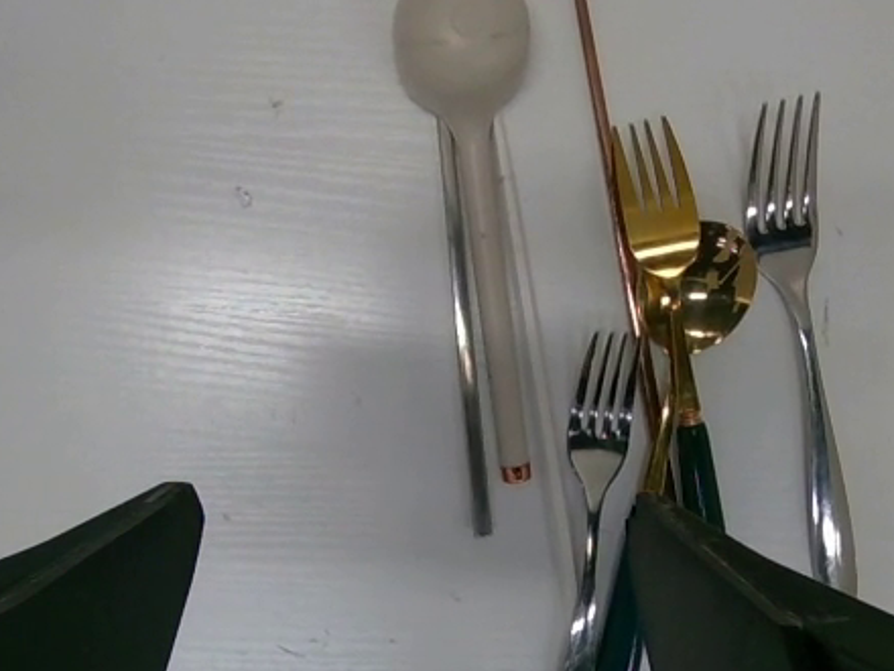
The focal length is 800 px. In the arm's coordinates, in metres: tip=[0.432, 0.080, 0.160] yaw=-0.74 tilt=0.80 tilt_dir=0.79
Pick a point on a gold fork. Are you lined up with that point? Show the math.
Gold fork: pixel (659, 216)
Spot straight below the gripper: (410, 431)
Offset right in the image ≈ 0.083 m
Offset up in the image ≈ 0.076 m
Image right, in the arm's axes = (cos(yaw), sin(yaw)) = (cos(-0.74), sin(-0.74)) = (0.738, -0.674)
Image up, in the arm's axes = (-sin(yaw), cos(yaw)) = (0.674, 0.738)
Move = offset right × image right + offset up × image up = 0.083 × (0.738, -0.674) + 0.076 × (0.674, 0.738) = (0.112, 0.000) m
Target = tip + move = (0.432, 0.080) + (0.112, 0.000) = (0.544, 0.080) m
Length of the move = √(0.112² + 0.000²) = 0.112 m
Lined up (within 0.02 m)? 0.112 ≥ 0.02, so no
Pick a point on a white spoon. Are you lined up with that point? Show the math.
White spoon: pixel (462, 33)
Spot straight below the gripper: (410, 431)
Offset right in the image ≈ 0.015 m
Offset up in the image ≈ 0.127 m
Image right, in the arm's axes = (cos(yaw), sin(yaw)) = (cos(-0.74), sin(-0.74)) = (0.738, -0.674)
Image up, in the arm's axes = (-sin(yaw), cos(yaw)) = (0.674, 0.738)
Move = offset right × image right + offset up × image up = 0.015 × (0.738, -0.674) + 0.127 × (0.674, 0.738) = (0.097, 0.084) m
Target = tip + move = (0.432, 0.080) + (0.097, 0.084) = (0.529, 0.164) m
Length of the move = √(0.097² + 0.084²) = 0.128 m
Lined up (within 0.02 m)? 0.128 ≥ 0.02, so no
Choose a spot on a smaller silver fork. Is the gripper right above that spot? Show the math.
Smaller silver fork: pixel (600, 419)
Spot straight below the gripper: (410, 431)
Offset right in the image ≈ 0.068 m
Offset up in the image ≈ 0.005 m
Image right, in the arm's axes = (cos(yaw), sin(yaw)) = (cos(-0.74), sin(-0.74)) = (0.738, -0.674)
Image up, in the arm's axes = (-sin(yaw), cos(yaw)) = (0.674, 0.738)
Move = offset right × image right + offset up × image up = 0.068 × (0.738, -0.674) + 0.005 × (0.674, 0.738) = (0.054, -0.042) m
Target = tip + move = (0.432, 0.080) + (0.054, -0.042) = (0.486, 0.038) m
Length of the move = √(0.054² + (-0.042)²) = 0.068 m
Lined up (within 0.02 m)? 0.068 ≥ 0.02, so no
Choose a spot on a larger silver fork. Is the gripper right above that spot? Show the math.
Larger silver fork: pixel (781, 218)
Spot straight below the gripper: (410, 431)
Offset right in the image ≈ 0.131 m
Offset up in the image ≈ 0.078 m
Image right, in the arm's axes = (cos(yaw), sin(yaw)) = (cos(-0.74), sin(-0.74)) = (0.738, -0.674)
Image up, in the arm's axes = (-sin(yaw), cos(yaw)) = (0.674, 0.738)
Move = offset right × image right + offset up × image up = 0.131 × (0.738, -0.674) + 0.078 × (0.674, 0.738) = (0.149, -0.031) m
Target = tip + move = (0.432, 0.080) + (0.149, -0.031) = (0.581, 0.049) m
Length of the move = √(0.149² + (-0.031)²) = 0.152 m
Lined up (within 0.02 m)? 0.152 ≥ 0.02, so no
